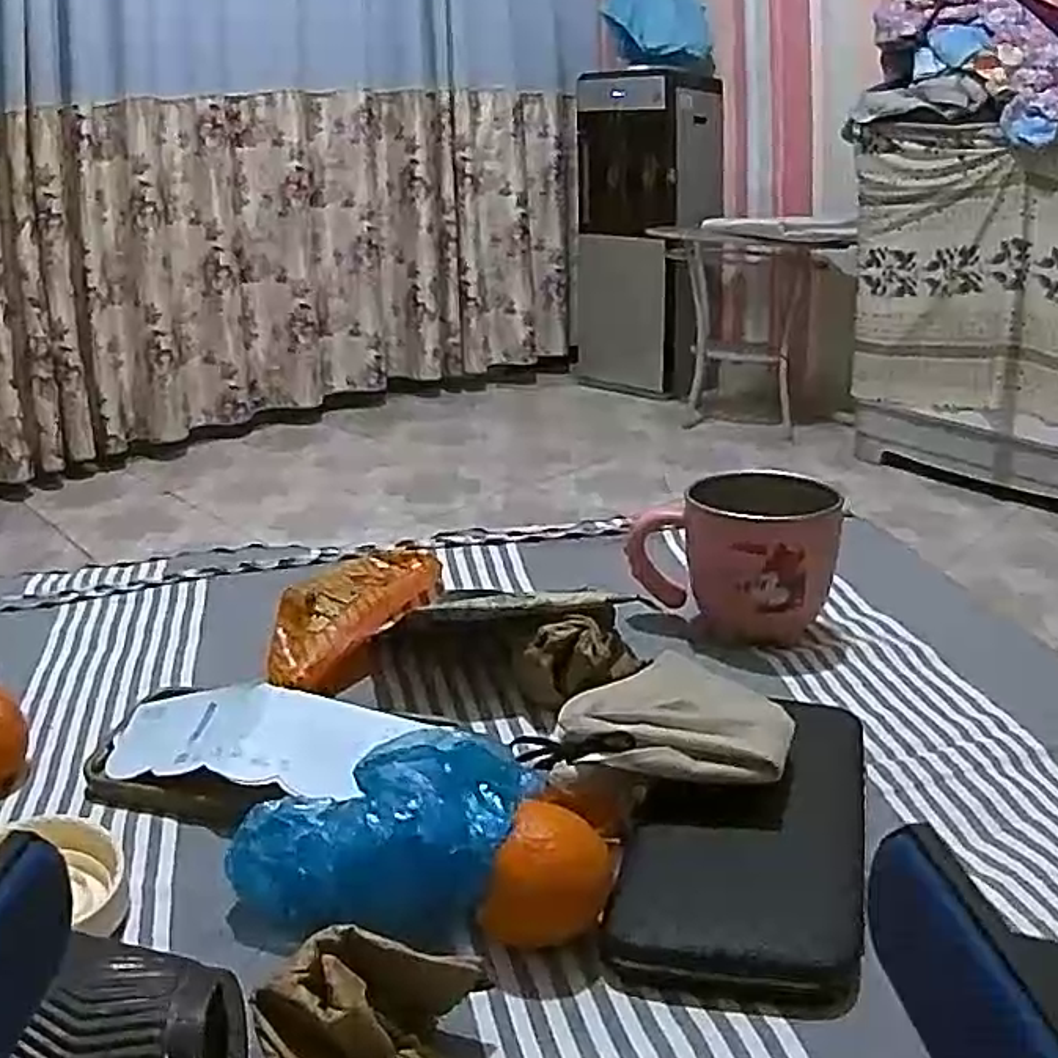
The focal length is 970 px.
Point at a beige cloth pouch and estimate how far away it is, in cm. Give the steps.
Location: (678, 725)
Edges: (560, 710), (794, 725)
Size in pixels = √((794 − 560)² + (725 − 710)²) = 234 px
True size ≈ 8.4 cm
Distance from the camera = focal length × true size / size in pixels = 970 × 8.4 / 234 = 34.8 cm
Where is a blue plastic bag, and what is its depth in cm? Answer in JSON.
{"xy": [379, 827], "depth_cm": 27.8}
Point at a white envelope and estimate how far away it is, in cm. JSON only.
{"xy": [253, 741], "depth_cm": 35.2}
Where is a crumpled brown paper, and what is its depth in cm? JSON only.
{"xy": [363, 1024], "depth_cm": 21.8}
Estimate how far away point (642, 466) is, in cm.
232.2
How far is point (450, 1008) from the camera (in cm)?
24.4
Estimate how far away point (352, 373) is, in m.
2.859
